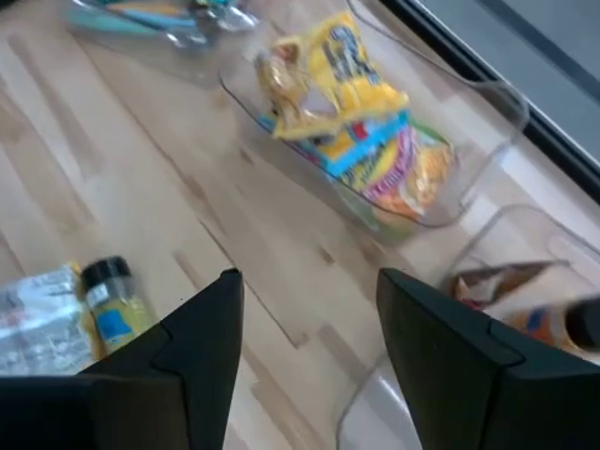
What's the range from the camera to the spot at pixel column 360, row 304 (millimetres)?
Around 411 mm.

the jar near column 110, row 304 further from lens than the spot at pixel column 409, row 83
no

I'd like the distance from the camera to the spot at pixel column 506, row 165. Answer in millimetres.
The spot at pixel column 506, row 165 sits about 470 mm away.

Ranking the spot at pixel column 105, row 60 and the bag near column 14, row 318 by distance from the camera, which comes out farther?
It's the spot at pixel column 105, row 60.

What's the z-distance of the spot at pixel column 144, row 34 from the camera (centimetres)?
About 50.2 cm from the camera.

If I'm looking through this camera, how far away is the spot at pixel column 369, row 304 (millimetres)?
412 mm.

